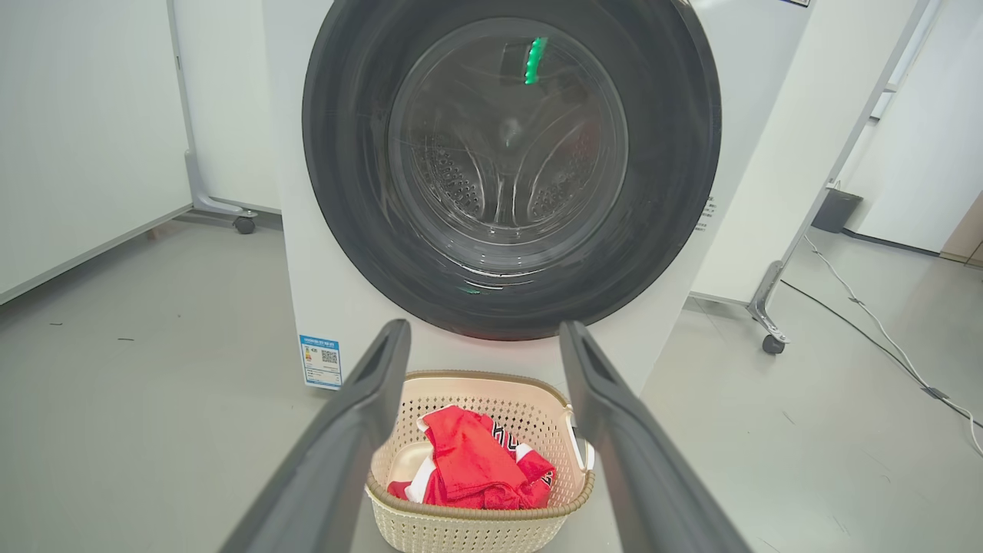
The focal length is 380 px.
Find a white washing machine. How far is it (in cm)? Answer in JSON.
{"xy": [517, 135], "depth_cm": 42.1}
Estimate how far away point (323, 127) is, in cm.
35.7
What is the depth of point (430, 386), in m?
0.531
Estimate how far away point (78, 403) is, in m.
0.470
